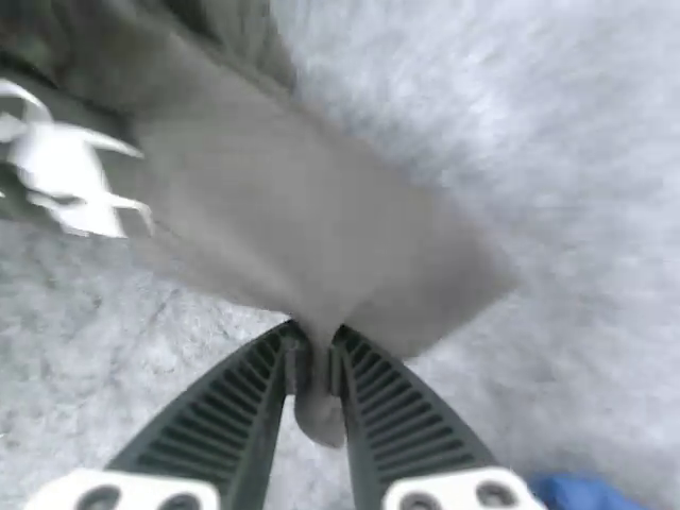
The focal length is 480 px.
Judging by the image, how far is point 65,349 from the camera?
7.74 inches

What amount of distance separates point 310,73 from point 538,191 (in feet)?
0.368

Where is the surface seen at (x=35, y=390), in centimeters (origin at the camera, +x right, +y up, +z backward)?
(-13.0, -5.6, -19.8)

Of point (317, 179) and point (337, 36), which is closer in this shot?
point (317, 179)

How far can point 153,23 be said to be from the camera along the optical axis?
0.502 feet

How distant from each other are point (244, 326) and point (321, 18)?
0.129 meters

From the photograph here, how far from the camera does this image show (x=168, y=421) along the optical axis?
8.6 centimetres

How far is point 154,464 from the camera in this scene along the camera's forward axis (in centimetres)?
7.8

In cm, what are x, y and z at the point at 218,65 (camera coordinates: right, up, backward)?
(-4.3, 6.2, -15.6)

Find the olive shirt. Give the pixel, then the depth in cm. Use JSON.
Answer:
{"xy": [276, 223], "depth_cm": 15.6}

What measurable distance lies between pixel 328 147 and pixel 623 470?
0.751 ft

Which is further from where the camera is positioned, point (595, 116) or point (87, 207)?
point (595, 116)

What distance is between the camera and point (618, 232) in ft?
0.741

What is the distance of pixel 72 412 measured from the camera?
0.661 feet

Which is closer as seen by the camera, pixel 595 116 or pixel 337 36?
pixel 337 36

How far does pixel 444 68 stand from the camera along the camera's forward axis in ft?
0.654

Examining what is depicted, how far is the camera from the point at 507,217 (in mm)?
217

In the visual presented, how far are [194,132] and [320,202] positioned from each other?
0.153 ft
